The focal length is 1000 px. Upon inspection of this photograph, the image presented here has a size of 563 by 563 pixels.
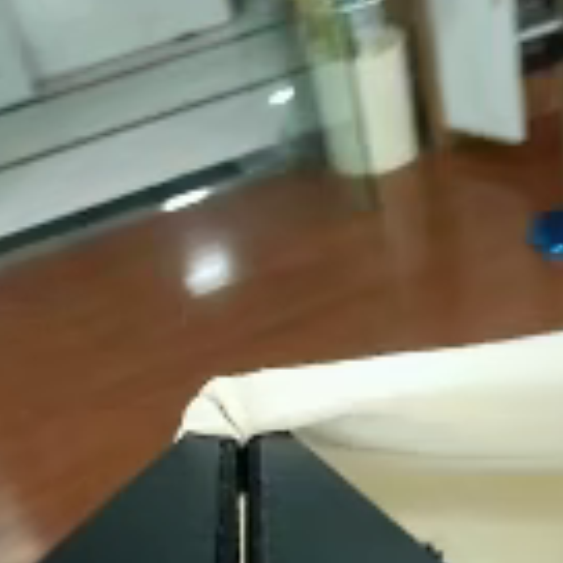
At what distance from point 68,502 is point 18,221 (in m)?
1.370

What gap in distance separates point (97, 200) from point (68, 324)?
66.7 centimetres

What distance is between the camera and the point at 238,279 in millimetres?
2817

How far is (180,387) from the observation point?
2.423m

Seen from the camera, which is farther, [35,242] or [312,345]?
[35,242]

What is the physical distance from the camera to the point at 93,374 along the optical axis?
100.15 inches

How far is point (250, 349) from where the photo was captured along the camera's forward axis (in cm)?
251.1

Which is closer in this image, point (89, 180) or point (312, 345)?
point (312, 345)

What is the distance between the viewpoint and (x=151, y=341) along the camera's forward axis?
2625mm

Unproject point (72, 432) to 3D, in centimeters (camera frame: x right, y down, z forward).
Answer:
(-49.7, 36.0, 235.0)

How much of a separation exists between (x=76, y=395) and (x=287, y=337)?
21.70 inches

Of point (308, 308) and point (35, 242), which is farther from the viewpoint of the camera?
point (35, 242)

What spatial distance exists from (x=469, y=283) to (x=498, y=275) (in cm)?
8.1

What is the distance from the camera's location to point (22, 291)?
299.9cm

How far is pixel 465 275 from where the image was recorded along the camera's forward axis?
8.610 ft

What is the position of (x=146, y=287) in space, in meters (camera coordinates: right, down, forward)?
(-0.390, 0.018, 2.878)

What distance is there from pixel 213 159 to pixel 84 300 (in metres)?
0.792

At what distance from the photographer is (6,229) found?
127.95 inches

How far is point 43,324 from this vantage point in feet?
9.231

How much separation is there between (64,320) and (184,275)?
14.51 inches

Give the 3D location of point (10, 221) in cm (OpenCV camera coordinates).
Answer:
(-88.9, -19.7, 324.5)
